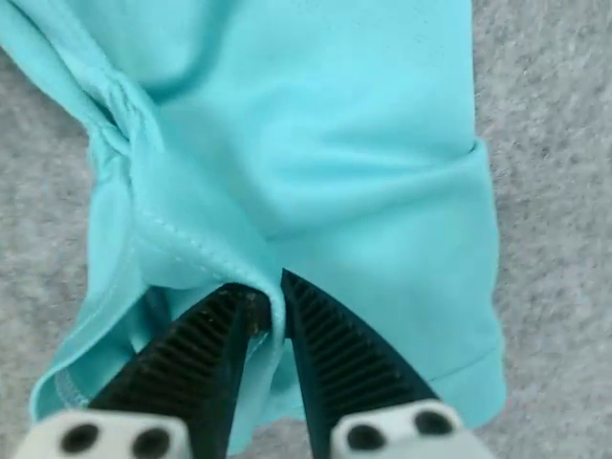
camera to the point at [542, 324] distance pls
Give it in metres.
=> The depth is 0.198 m.
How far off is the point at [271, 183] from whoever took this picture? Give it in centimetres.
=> It's 14.7 cm away.
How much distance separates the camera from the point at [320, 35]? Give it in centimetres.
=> That's 13.3 cm.
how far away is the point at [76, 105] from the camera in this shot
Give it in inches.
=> 5.1 in or so.
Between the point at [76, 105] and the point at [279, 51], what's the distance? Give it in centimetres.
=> Just about 6.2 cm.
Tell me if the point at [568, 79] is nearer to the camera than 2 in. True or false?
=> false
